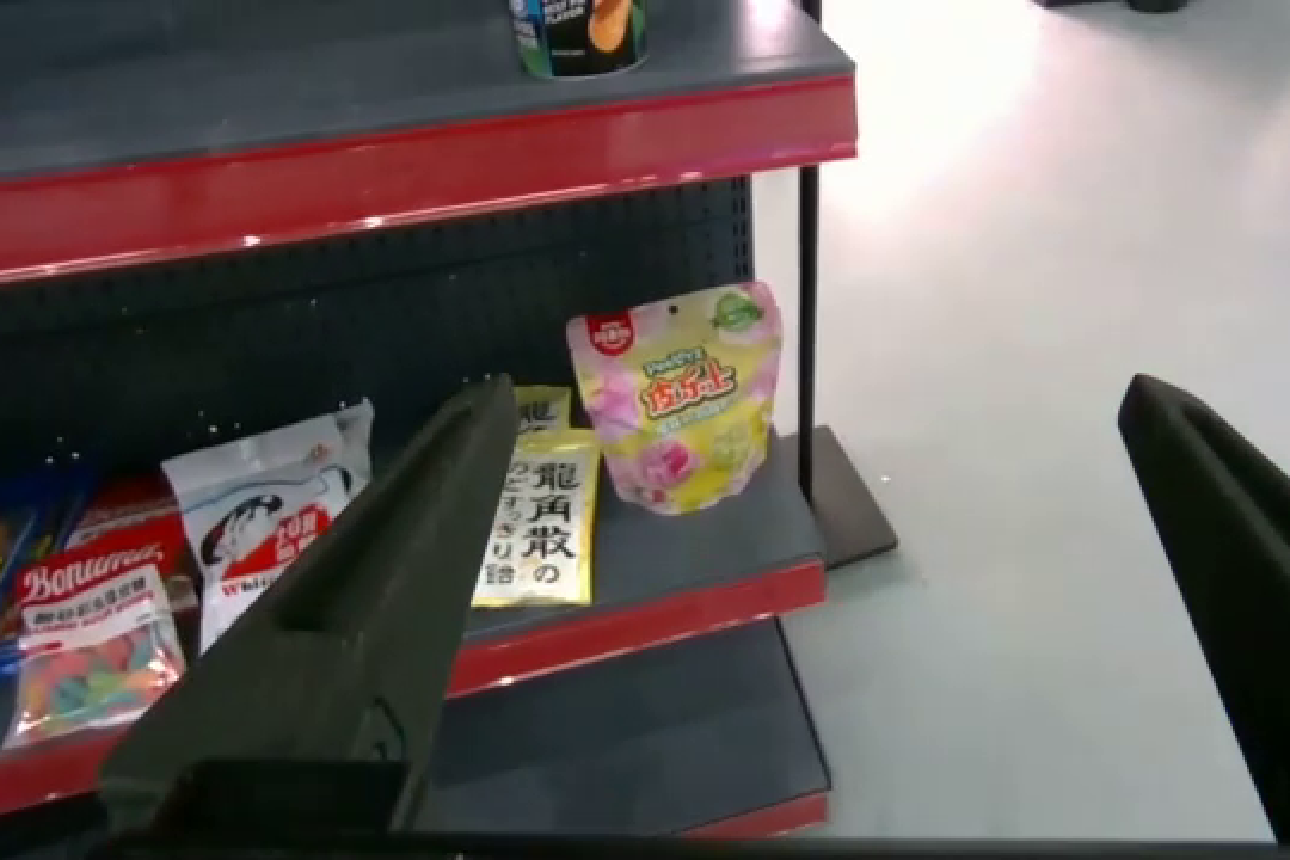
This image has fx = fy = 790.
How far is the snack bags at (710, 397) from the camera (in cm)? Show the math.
Physical span: about 16.2 cm
Endpoints: (592, 424), (776, 383)
Span in pixels = sqrt((776 - 592)^2 + (424 - 383)^2) = 189 px
Distance = focal length * physical span / span in pixels = 790 * 16.2 / 189 = 67.7 cm
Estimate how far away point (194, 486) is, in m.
0.684
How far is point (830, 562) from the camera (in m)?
1.331
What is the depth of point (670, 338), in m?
0.627
